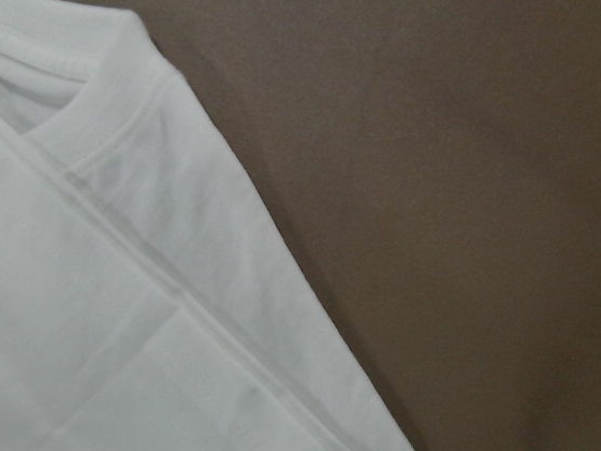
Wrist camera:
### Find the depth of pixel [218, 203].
172 millimetres

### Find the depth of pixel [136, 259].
178 millimetres

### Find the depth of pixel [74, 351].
183 millimetres

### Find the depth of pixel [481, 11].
160 millimetres

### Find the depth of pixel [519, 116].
156 millimetres

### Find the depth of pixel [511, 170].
156 millimetres

